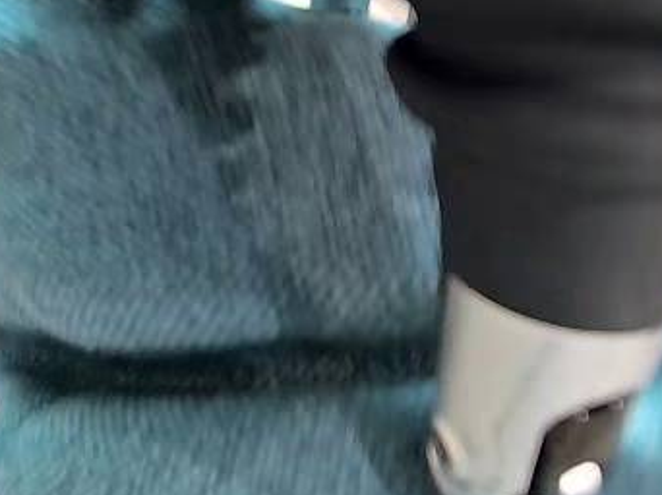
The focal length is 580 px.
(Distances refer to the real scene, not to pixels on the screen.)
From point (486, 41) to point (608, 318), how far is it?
1.31 inches

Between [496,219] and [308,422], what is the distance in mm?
50

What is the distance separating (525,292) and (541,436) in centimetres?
2.2

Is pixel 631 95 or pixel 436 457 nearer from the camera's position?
pixel 631 95

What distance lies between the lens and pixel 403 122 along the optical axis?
97 mm

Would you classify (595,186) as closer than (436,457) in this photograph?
Yes

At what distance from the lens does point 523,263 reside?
0.064 m

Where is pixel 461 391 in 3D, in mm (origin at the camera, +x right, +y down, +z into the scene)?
(17, 19, 79)

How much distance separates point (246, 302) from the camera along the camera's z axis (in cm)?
9.5

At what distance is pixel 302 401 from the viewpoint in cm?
9.7

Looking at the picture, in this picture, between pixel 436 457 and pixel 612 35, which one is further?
pixel 436 457

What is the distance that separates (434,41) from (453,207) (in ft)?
0.062

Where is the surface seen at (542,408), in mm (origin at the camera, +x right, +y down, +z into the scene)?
(25, 19, 73)

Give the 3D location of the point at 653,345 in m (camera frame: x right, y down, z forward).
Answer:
(0.037, 0.011, 0.070)

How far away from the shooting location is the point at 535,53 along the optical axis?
51mm

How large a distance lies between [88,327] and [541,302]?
0.071 meters

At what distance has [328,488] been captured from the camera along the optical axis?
0.310 ft

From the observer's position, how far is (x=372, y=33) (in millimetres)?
99

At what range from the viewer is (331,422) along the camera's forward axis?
96 millimetres

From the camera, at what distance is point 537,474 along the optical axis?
8.0cm

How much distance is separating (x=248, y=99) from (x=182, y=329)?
3.9 cm
